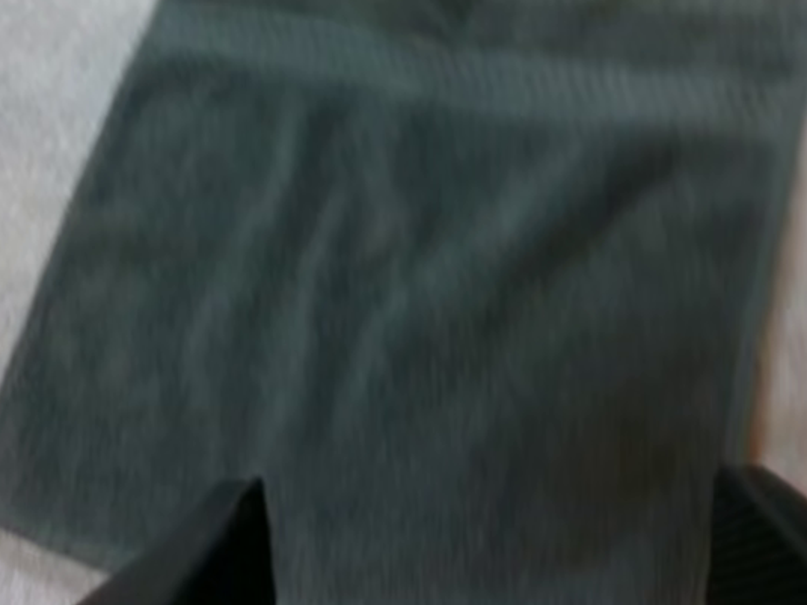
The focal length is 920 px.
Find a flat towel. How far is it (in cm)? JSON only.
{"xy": [424, 257], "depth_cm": 35.5}
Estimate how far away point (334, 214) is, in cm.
36.8
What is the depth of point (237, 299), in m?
0.369
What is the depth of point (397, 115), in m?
0.372
